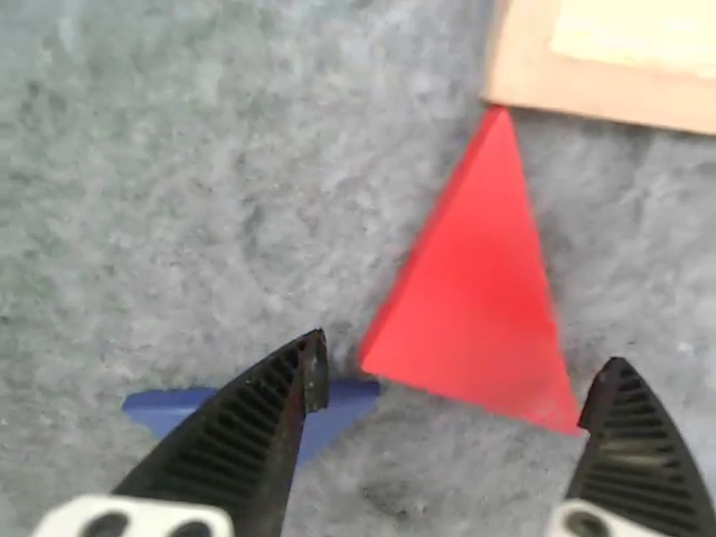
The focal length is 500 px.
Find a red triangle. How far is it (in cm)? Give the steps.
Pixel: (463, 330)
Edges: (385, 303), (543, 267)
Size in pixels = sqrt((543 - 385)^2 + (303 - 267)^2) = 162 px
Physical size ≈ 3.8 cm
Depth = focal length * physical size / size in pixels = 500 * 3.8 / 162 = 11.7 cm
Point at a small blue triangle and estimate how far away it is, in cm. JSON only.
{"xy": [158, 408], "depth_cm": 13.3}
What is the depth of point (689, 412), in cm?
15.3
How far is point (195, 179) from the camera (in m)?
0.111
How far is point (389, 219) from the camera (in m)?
0.119
